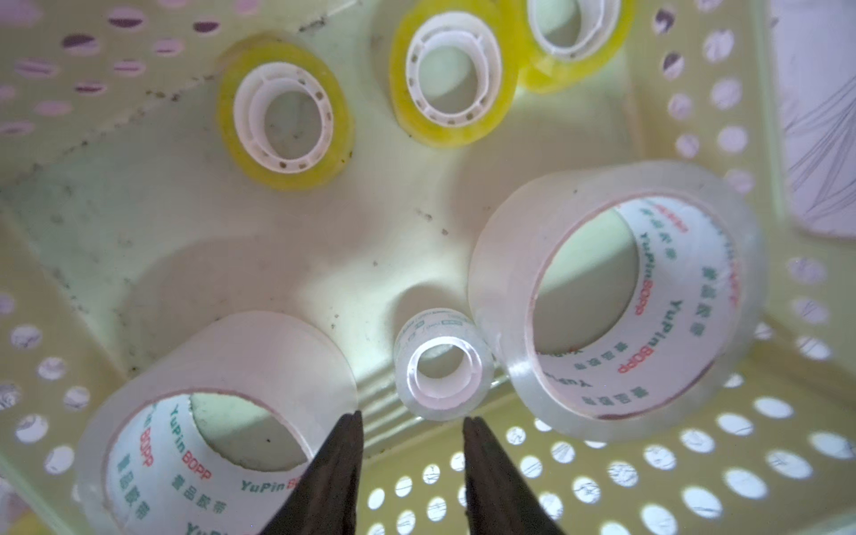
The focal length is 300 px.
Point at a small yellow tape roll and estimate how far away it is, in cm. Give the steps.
Pixel: (269, 69)
Endpoints: (222, 135), (341, 90)
Apparent size = sqrt((341 - 222)**2 + (135 - 90)**2) = 127 px
Physical size ~ 4.6 cm
Depth = focal length * physical size / apparent size = 300 * 4.6 / 127 = 10.9 cm
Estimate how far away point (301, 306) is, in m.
0.140
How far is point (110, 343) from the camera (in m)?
0.137
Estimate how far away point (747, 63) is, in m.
0.079
